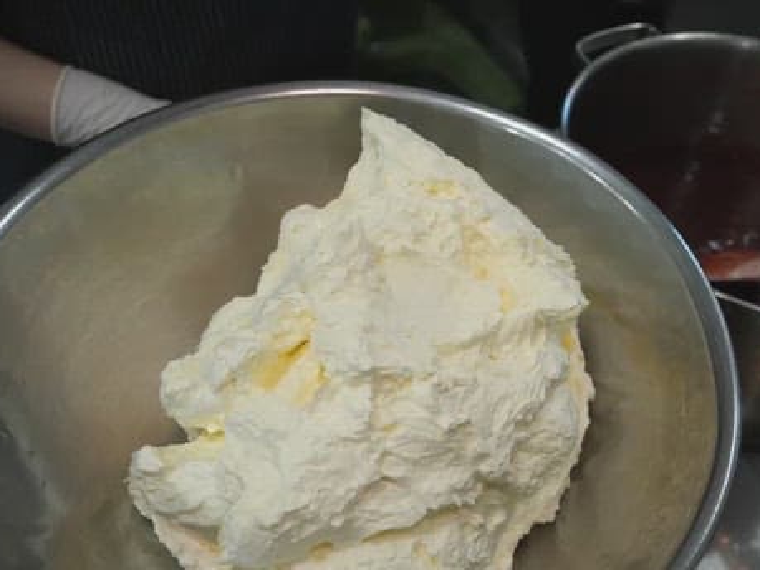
depth reading for the white latex glove @ (93, 106) (centimeters) ... 98.6
